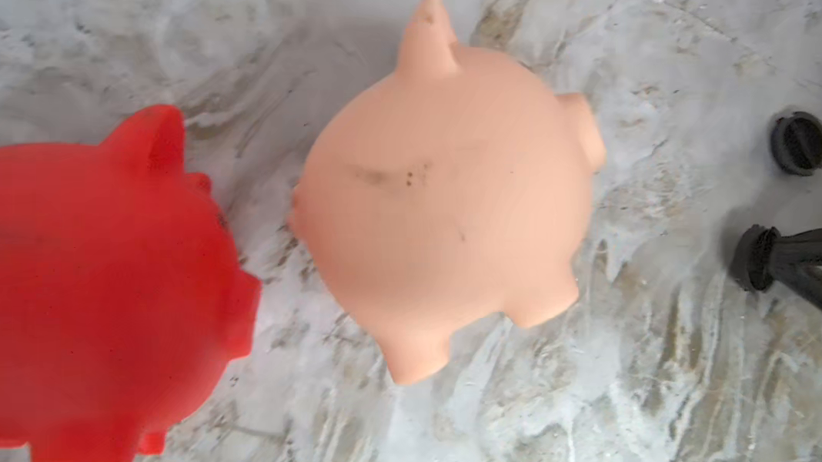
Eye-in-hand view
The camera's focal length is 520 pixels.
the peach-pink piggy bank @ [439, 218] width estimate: 10.8 cm
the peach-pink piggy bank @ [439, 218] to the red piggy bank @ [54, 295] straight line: 11.3 cm
